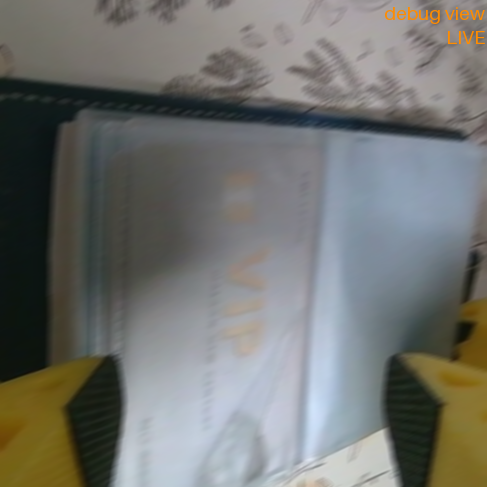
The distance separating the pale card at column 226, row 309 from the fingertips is 25 millimeters.
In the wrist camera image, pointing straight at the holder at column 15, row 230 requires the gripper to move up.
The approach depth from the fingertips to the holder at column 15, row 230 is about 13 millimeters.
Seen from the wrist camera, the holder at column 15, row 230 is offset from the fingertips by 44 millimeters left.
